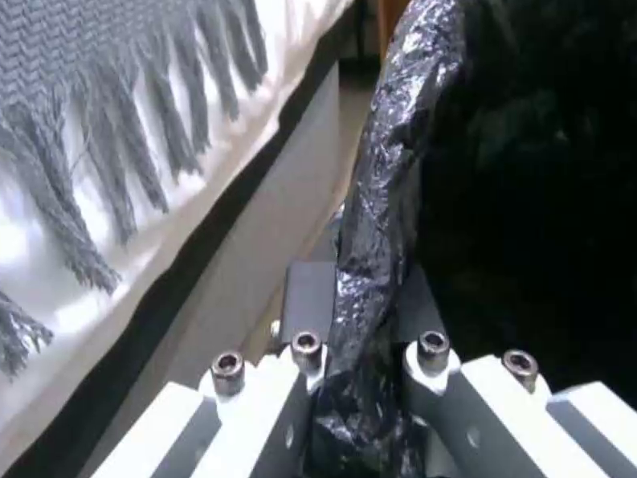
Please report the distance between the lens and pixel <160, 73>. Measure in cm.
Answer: 32.4 cm.
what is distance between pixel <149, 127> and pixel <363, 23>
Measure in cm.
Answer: 156.1 cm.
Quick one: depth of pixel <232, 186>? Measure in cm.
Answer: 55.5 cm.
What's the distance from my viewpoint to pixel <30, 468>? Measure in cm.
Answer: 29.7 cm.
